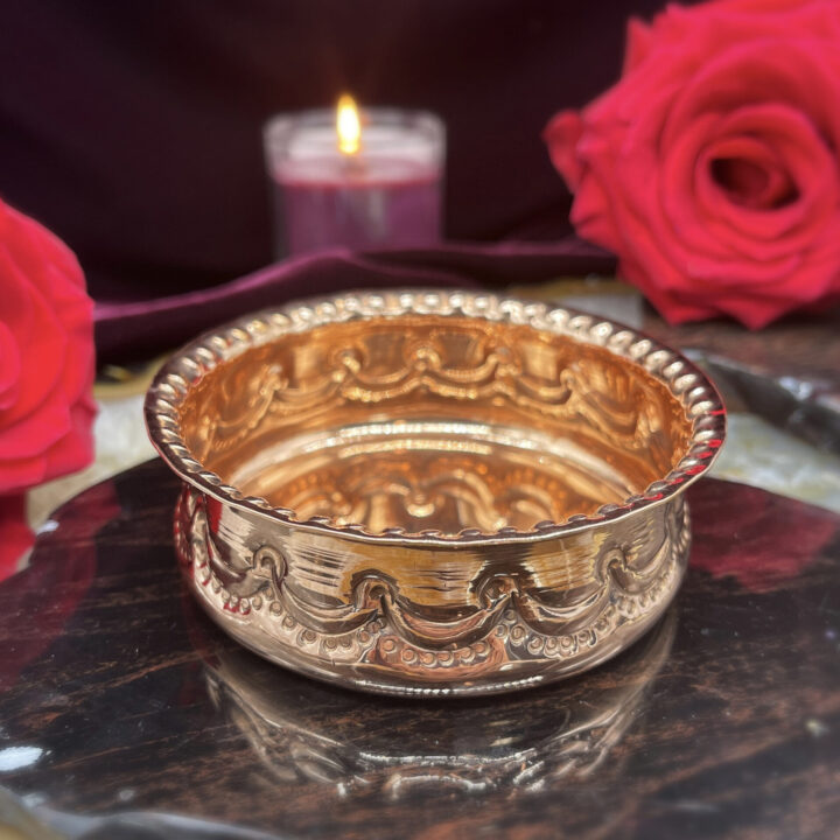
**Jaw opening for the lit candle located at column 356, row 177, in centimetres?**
5.1

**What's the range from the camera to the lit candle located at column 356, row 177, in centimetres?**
59.3

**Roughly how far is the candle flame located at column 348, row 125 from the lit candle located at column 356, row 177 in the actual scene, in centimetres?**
1.8

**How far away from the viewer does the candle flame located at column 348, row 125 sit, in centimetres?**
58.2

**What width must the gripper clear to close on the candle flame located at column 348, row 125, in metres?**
0.007

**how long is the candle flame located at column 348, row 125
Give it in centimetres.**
1.8

